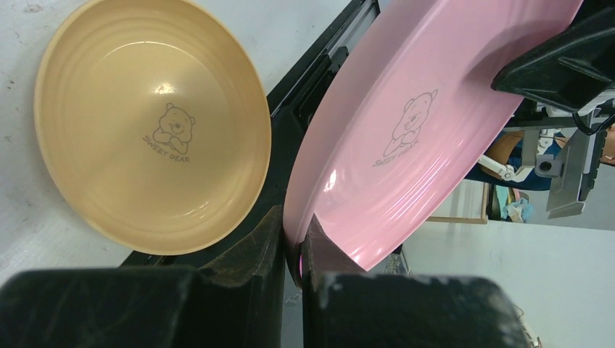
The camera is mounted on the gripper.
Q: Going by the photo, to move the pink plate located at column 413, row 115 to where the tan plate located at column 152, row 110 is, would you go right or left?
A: left
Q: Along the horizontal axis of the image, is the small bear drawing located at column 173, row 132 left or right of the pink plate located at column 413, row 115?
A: left
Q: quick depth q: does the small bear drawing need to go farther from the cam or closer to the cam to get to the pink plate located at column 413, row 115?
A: closer
